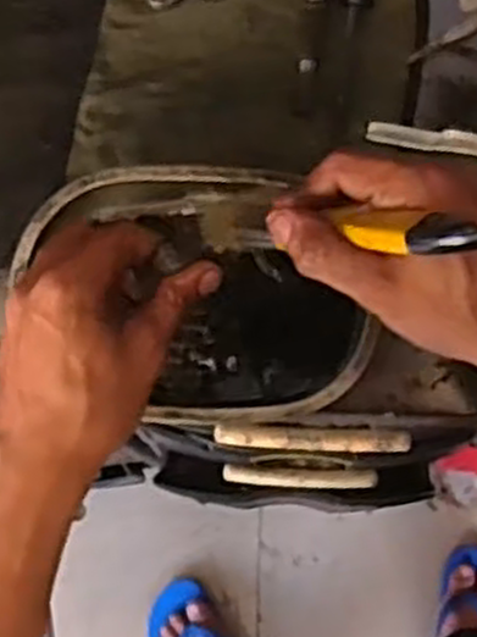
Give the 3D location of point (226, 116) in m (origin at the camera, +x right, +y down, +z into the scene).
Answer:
(-0.008, -0.136, 0.636)

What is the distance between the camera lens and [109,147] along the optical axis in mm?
635

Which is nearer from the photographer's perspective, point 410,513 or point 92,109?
point 92,109

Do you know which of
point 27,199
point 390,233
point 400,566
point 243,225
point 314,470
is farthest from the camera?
point 400,566

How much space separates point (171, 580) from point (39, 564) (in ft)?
3.41

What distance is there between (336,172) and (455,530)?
1082 mm

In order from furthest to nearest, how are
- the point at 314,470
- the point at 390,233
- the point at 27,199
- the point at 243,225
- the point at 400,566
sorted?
the point at 400,566 > the point at 314,470 > the point at 27,199 > the point at 243,225 > the point at 390,233

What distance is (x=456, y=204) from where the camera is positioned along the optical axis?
16.33 inches

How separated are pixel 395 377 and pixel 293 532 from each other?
2.848 feet

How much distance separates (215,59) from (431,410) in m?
0.28

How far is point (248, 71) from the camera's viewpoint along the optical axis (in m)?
0.64

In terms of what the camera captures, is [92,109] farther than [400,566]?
No

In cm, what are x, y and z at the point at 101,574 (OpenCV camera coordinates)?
(-19.7, 36.8, 143.4)

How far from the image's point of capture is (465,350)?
1.400ft

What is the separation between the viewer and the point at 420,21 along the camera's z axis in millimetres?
660

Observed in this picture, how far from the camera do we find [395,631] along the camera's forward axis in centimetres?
143.4

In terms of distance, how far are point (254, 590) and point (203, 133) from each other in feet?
3.06

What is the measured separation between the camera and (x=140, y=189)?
0.61 m

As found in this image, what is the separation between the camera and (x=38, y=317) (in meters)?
0.44

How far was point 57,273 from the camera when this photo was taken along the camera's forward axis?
445mm

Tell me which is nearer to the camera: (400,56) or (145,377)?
(145,377)

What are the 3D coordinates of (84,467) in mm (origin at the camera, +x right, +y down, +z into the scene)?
(-67, 65, 432)
